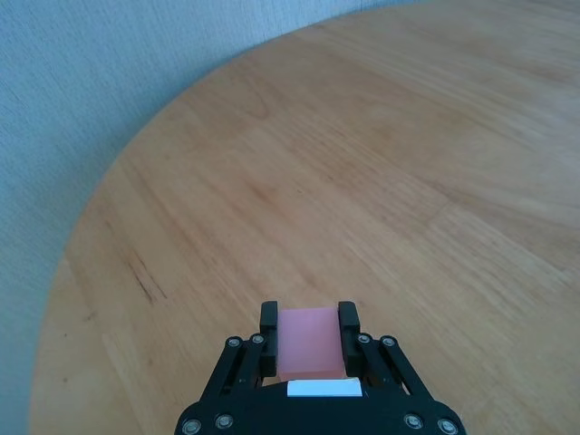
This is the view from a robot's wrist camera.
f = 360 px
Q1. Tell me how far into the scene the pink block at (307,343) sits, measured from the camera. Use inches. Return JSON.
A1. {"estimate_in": 6.3}

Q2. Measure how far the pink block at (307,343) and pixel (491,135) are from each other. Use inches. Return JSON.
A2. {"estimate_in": 8.6}

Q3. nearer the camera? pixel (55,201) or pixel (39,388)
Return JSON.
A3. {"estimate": "pixel (39,388)"}

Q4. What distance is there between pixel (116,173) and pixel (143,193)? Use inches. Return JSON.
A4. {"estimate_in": 1.6}

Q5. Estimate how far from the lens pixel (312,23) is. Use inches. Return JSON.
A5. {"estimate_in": 16.1}

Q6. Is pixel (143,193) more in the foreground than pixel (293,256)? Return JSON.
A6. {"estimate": false}

